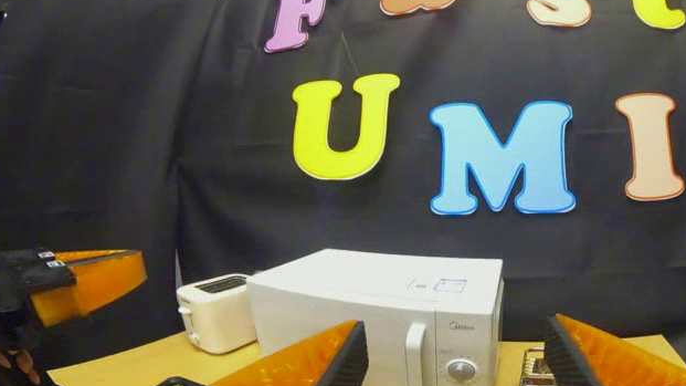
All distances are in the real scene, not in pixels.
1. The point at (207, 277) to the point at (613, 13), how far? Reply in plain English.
In the real scene, the point at (207, 277) and the point at (613, 13) are separated by 156.5cm, point to point.
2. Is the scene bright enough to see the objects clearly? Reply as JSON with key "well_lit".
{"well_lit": true}
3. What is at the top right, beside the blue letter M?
A peach-coloured letter I
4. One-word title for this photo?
Kitchenware
